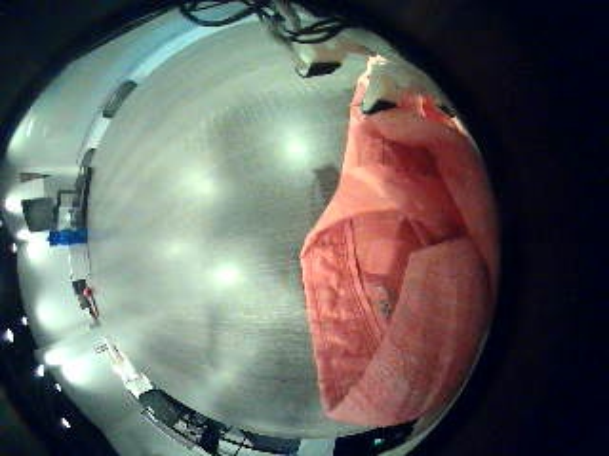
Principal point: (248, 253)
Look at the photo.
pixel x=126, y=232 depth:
0.20 m
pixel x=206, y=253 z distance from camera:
0.13 m
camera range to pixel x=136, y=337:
0.26 m
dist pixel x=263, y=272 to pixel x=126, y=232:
0.25 m
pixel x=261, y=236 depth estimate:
0.11 m
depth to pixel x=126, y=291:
0.23 m
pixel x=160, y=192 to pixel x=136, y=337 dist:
0.34 m
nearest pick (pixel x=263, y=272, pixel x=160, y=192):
pixel x=263, y=272
